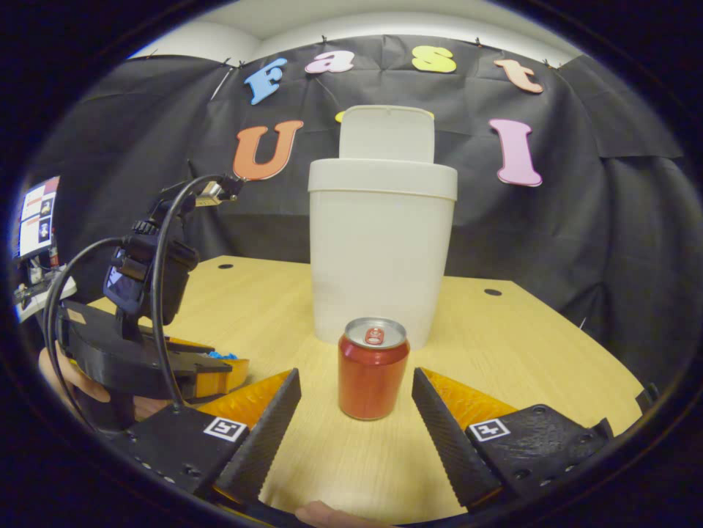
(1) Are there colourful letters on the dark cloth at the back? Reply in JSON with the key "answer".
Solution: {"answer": "yes"}
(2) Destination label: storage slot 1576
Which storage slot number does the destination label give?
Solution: The label gives storage slot 1576.
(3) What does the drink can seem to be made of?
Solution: It seems to be made of metal.
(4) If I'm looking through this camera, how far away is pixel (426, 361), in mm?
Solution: Roughly 308 mm
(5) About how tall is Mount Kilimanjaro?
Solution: About 5,895 metres
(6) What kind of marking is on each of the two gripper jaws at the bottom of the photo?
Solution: Each one has a small square black and white tag on it.
